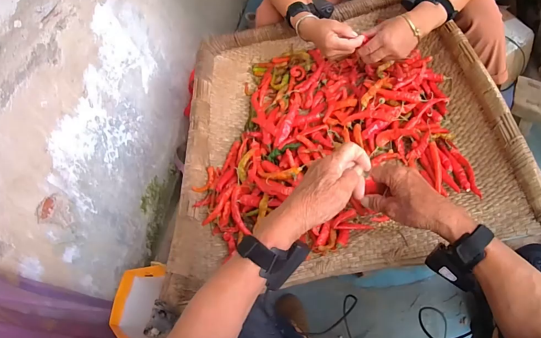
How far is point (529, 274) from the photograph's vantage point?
0.265 metres

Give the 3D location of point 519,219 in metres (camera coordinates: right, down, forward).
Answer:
(0.383, 0.078, 0.413)

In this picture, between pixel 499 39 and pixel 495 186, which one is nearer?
pixel 495 186

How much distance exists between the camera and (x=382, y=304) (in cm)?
75.5

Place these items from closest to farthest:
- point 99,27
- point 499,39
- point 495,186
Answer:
1. point 495,186
2. point 499,39
3. point 99,27

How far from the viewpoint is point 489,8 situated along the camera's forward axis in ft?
1.825

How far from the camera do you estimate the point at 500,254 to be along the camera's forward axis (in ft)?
0.959

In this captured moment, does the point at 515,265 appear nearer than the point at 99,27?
Yes

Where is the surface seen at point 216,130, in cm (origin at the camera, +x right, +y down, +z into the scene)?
(-11.7, -8.3, 71.9)

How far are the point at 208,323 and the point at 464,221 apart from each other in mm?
297

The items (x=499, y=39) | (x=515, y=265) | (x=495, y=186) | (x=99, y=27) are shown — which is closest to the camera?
(x=515, y=265)

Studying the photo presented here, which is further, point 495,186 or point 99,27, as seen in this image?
point 99,27

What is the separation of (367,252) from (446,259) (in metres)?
0.159

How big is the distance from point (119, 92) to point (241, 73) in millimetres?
324

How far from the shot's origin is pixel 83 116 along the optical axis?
68.9cm

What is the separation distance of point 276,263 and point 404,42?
453mm

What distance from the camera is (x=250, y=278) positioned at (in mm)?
338

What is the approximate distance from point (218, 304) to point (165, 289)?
247 mm

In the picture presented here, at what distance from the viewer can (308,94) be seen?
0.713 meters

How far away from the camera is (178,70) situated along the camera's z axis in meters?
1.043

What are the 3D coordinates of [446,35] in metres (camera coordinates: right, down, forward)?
(0.346, -0.269, 0.570)

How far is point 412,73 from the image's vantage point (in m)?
0.614

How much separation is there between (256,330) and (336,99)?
0.469m
